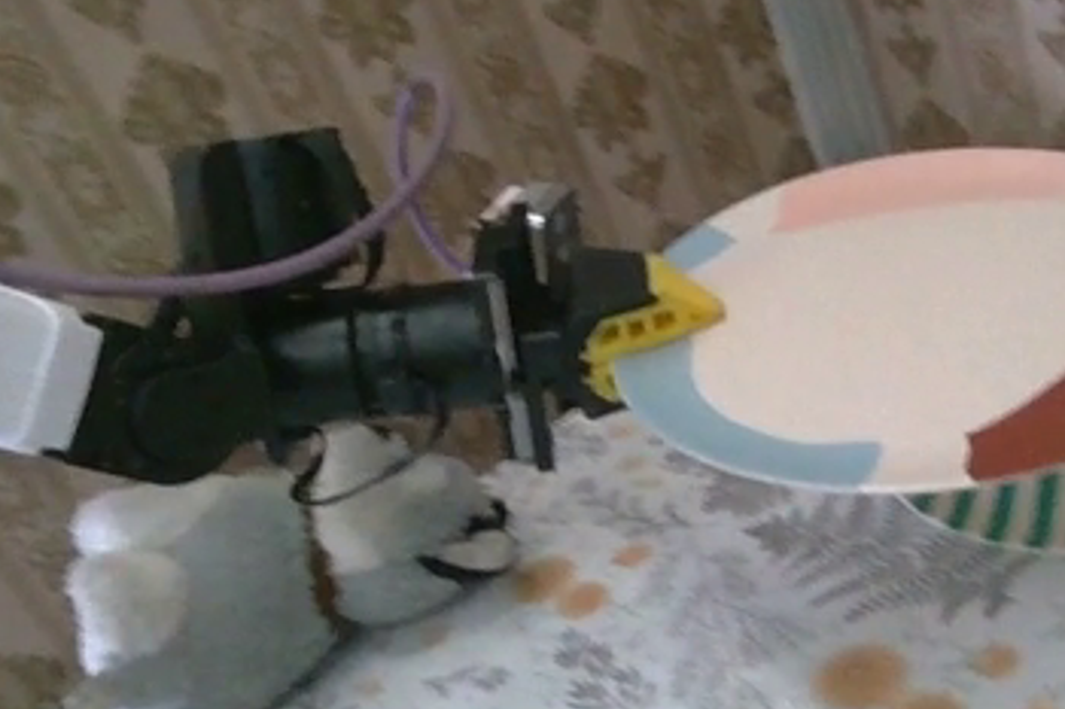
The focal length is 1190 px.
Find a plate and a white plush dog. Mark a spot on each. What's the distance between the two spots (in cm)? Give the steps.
Plate: pixel (963, 317), depth: about 46.5 cm
White plush dog: pixel (217, 585), depth: about 63.3 cm
Difference in the image plane: about 36.5 cm
Depth difference = 63.3 - 46.5 = 16.8 cm
Distance = sqrt(difference in the image plane^2 + depth difference^2) = sqrt(36.5^2 + 16.8^2) = 40.2 cm
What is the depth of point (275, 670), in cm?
65.2
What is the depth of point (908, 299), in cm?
48.8
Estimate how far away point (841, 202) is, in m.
0.56
